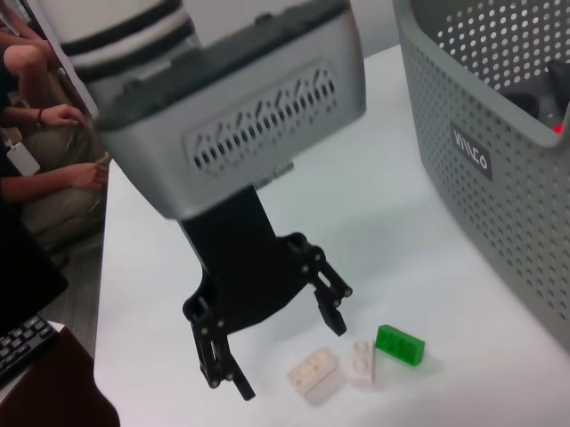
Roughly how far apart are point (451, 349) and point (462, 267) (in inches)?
2.91

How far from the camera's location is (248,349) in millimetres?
410

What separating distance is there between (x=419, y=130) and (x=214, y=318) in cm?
25.8

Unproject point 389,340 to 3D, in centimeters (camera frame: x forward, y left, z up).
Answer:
(37.0, -6.8, -8.5)

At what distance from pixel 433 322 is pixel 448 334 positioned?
0.047ft

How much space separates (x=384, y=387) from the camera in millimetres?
354

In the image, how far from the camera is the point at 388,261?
0.436m

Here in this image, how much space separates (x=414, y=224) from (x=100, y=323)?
28.8 centimetres

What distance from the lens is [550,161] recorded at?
0.259 meters

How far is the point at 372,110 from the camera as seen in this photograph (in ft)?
2.039

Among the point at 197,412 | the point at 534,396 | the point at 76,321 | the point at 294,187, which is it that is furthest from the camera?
the point at 76,321

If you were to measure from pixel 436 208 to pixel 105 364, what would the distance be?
0.305 meters

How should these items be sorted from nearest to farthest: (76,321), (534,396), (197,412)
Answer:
(534,396)
(197,412)
(76,321)

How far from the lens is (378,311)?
0.401m

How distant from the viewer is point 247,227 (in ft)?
0.915

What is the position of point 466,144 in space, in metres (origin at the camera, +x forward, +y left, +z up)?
(0.350, -0.113, 0.047)

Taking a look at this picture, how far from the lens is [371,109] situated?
2.048 ft

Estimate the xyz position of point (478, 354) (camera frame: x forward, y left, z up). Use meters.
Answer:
(0.353, -0.122, -0.089)

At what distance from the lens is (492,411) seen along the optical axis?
323 mm

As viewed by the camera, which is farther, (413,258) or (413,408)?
(413,258)

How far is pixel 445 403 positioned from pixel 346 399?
2.45 inches

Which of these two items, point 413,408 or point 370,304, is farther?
point 370,304
